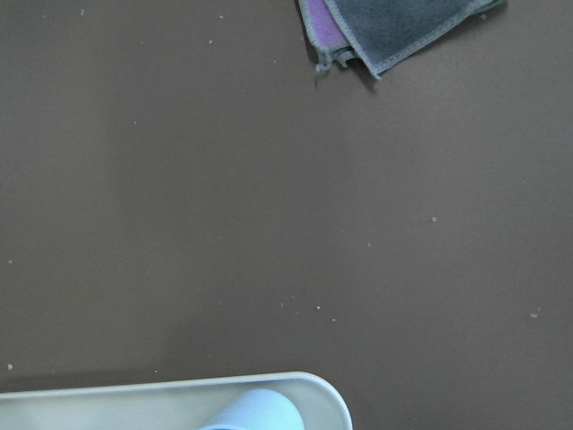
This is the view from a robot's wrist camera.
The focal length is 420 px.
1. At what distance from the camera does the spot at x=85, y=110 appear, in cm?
33.7cm
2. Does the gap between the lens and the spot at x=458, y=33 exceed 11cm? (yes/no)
yes
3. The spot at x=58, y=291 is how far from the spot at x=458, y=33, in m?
0.357m
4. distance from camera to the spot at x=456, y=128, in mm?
282mm
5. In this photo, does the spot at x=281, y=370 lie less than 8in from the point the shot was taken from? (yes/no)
no
